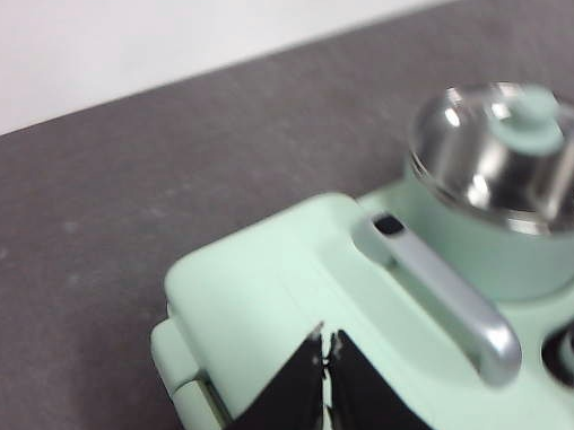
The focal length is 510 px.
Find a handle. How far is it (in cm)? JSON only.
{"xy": [483, 332], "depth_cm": 29.5}
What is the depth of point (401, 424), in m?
0.080
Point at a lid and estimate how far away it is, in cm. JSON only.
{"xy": [513, 156], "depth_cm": 37.4}
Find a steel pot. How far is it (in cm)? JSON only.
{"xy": [507, 218], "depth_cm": 33.0}
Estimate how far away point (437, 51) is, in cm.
77.1
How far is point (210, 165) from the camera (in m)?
0.586
